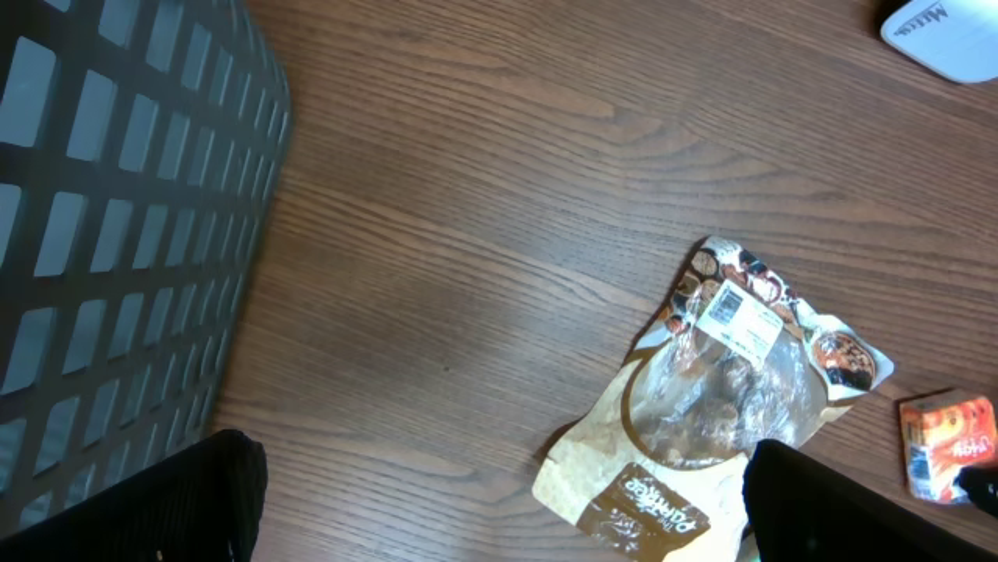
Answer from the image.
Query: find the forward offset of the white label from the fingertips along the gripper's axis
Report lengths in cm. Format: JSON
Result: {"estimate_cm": 22.8}
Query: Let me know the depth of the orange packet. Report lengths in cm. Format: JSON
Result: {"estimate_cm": 36.1}
